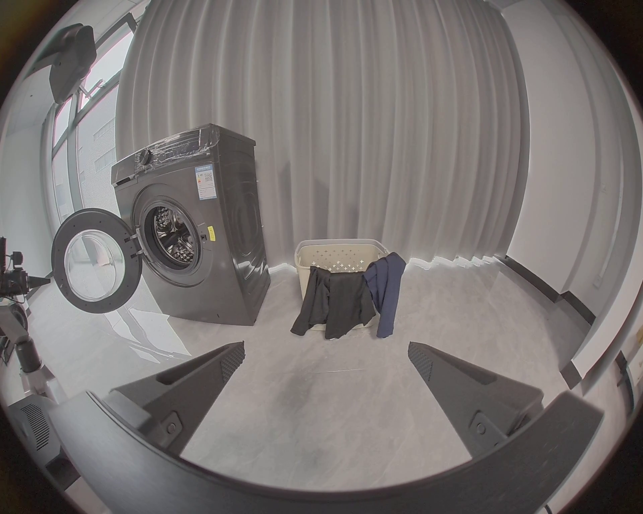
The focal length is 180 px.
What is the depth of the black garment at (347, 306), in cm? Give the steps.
Real size ≈ 27.1 cm
Edge pixels: (304, 300), (375, 310)
Size in pixels = √((375 − 304)² + (310 − 300)²) = 72 px
Distance from the camera = focal length × real size / size in pixels = 180 × 27.1 / 72 = 67.8 cm
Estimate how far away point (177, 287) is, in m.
0.676
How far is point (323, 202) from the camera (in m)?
1.088
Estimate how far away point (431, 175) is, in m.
0.998
